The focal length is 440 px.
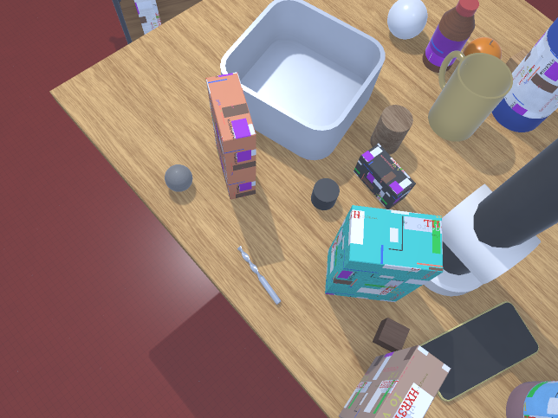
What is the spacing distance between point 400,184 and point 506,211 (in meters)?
0.192

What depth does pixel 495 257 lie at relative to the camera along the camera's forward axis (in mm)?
496

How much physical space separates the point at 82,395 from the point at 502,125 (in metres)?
1.275

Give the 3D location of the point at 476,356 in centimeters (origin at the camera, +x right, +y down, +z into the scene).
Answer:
(26.4, 19.7, 58.5)

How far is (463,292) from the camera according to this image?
0.601m

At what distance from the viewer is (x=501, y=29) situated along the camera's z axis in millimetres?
819

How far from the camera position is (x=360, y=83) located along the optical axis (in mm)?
752

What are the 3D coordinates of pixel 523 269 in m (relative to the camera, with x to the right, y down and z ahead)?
(0.359, 0.089, 0.644)

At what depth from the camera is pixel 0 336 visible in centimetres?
132.1

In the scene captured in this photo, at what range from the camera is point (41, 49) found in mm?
1727

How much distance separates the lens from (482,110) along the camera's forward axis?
642 millimetres

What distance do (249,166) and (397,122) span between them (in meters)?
0.232

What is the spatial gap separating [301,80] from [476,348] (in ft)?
1.606

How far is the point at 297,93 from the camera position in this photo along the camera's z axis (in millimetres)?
738

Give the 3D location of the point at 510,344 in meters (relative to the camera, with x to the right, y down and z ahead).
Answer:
(0.314, 0.183, 0.593)

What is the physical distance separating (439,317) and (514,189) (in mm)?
244

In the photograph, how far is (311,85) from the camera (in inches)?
29.35
